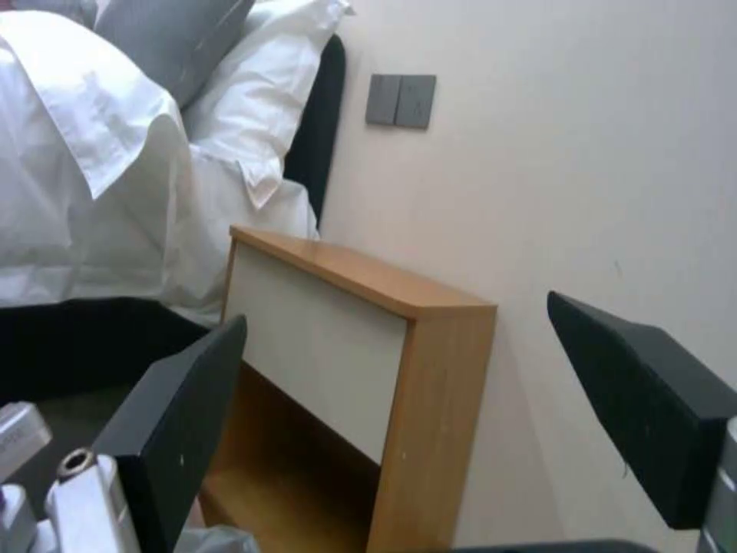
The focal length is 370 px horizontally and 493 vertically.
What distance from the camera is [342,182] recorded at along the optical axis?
949 mm

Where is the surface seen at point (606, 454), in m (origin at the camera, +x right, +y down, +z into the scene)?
(0.389, 0.215, 0.608)

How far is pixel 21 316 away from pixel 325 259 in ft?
1.357

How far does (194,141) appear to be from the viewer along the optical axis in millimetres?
794

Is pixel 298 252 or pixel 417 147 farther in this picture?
pixel 417 147

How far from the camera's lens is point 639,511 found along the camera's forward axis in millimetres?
581

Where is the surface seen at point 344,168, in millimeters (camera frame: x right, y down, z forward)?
(-63, -209, 945)

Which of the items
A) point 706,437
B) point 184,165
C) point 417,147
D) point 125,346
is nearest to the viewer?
point 706,437

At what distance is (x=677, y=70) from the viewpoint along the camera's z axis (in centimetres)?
57.0

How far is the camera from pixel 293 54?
85.6 centimetres

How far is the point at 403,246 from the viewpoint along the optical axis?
0.842m

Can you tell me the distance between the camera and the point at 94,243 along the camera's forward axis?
511 millimetres

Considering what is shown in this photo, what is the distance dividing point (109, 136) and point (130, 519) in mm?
485

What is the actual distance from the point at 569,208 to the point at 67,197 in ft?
2.504

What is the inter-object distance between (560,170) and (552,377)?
0.904 ft

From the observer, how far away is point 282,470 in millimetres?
794

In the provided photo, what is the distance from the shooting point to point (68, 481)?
0.067 meters

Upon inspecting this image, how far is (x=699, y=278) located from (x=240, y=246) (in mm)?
719

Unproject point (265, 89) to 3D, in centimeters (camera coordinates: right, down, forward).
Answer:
(-23.0, -31.4, 82.4)

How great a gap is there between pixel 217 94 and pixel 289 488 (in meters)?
0.642

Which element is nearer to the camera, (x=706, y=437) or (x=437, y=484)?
(x=706, y=437)

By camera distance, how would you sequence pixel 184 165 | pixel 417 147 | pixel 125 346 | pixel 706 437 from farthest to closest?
1. pixel 417 147
2. pixel 125 346
3. pixel 184 165
4. pixel 706 437

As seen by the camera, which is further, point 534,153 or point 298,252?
point 534,153
